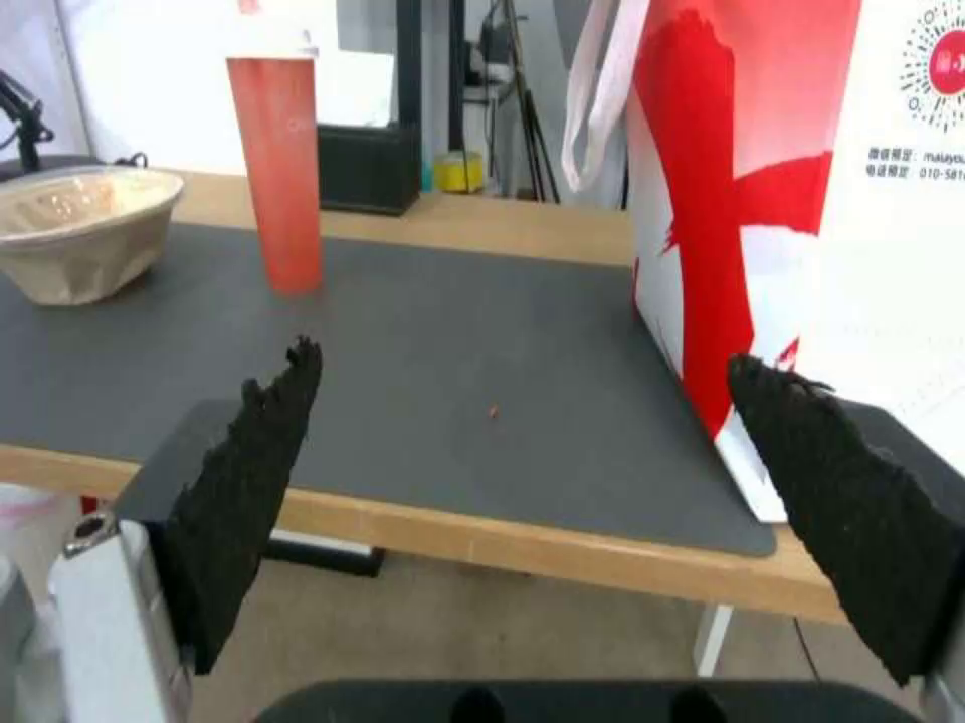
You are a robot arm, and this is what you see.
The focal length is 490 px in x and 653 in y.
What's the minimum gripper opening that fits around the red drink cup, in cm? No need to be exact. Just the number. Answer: 6
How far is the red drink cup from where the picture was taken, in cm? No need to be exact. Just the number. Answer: 44
